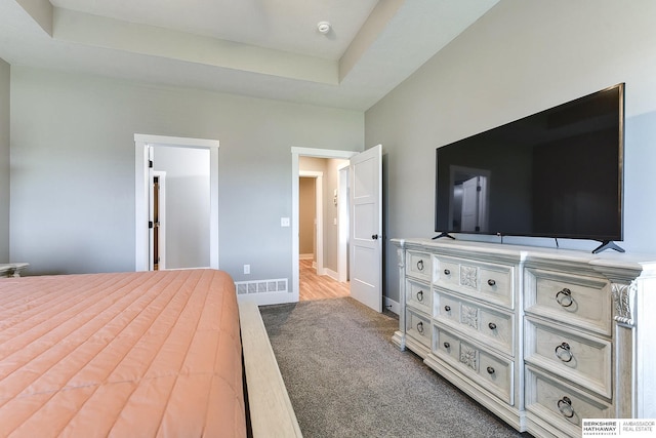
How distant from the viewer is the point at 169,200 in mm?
5430

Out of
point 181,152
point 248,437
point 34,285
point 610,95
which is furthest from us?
point 181,152

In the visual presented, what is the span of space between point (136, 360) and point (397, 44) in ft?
9.20

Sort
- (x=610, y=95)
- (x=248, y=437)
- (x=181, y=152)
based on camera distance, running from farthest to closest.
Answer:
1. (x=181, y=152)
2. (x=610, y=95)
3. (x=248, y=437)

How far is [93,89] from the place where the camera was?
2.94 meters

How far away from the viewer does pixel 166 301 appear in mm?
1367

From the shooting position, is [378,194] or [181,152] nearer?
[378,194]

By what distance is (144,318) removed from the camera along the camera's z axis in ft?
3.72

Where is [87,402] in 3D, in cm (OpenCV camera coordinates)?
(-55, 42, 63)

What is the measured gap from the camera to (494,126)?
2.06 meters

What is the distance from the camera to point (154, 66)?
2727 mm

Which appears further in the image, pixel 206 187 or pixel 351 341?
pixel 206 187

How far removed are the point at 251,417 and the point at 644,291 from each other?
4.83 feet

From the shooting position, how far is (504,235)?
1.75 meters

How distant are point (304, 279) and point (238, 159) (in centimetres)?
264

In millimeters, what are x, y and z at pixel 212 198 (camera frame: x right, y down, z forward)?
(-1396, -248, 3338)

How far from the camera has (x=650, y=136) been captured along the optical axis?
1287 mm

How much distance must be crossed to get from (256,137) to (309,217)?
4414 mm

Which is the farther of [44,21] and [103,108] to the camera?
[103,108]

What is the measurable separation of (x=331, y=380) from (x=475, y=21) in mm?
2914

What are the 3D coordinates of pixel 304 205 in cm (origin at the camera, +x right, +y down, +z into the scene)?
(-65, -37, 774)

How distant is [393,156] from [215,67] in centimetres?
213

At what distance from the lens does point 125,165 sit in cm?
305
